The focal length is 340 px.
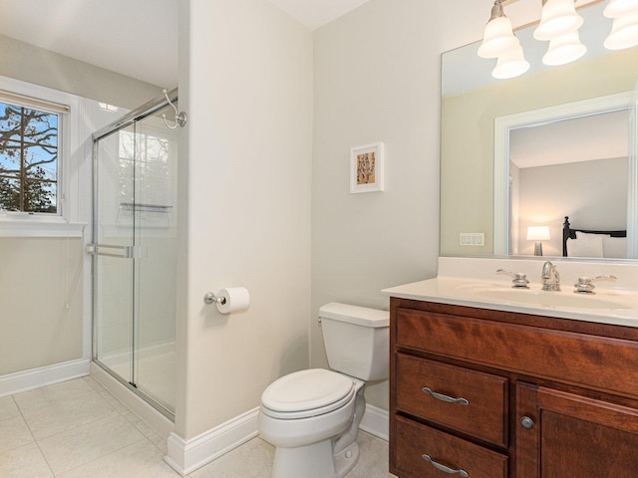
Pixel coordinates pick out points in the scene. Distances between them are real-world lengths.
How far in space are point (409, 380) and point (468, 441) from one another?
9.9 inches

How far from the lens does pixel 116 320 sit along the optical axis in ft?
8.13

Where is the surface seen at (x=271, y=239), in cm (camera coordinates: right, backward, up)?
(-28, -200, 0)

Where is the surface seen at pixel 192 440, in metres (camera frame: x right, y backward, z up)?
(-0.60, -1.59, -0.96)

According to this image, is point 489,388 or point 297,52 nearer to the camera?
point 489,388

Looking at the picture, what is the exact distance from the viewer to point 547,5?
1.29m

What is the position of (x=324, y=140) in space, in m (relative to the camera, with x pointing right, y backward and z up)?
(0.04, -2.18, 0.63)

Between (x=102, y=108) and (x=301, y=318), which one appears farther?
(x=102, y=108)

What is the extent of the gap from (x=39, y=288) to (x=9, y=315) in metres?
0.23

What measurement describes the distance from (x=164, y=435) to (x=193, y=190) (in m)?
1.34

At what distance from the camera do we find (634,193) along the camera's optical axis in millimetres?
1263

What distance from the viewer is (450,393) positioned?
114 cm

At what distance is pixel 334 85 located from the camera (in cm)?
213

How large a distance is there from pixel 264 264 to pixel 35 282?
5.86ft

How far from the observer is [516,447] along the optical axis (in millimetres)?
1000

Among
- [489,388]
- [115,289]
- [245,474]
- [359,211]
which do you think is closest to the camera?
[489,388]

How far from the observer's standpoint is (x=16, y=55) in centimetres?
233

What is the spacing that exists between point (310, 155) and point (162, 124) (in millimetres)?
950

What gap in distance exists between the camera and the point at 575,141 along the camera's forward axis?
1.38 m

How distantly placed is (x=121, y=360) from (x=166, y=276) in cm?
81

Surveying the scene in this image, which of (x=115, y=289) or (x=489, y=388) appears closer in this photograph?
(x=489, y=388)

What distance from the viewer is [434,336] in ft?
3.85

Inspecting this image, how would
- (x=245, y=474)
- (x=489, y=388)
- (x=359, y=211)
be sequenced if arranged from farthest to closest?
(x=359, y=211) > (x=245, y=474) > (x=489, y=388)
